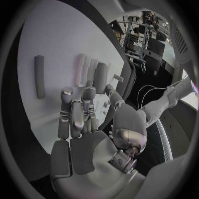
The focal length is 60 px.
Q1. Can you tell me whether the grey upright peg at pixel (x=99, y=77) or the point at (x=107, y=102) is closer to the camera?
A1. grey upright peg at pixel (x=99, y=77)

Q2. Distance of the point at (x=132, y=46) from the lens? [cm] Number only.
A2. 79.5

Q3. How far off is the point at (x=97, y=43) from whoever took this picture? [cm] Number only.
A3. 10.8

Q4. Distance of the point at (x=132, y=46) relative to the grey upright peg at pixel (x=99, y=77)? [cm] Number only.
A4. 125.9

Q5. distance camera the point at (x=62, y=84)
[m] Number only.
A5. 0.091

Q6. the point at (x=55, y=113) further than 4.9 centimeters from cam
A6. Yes.

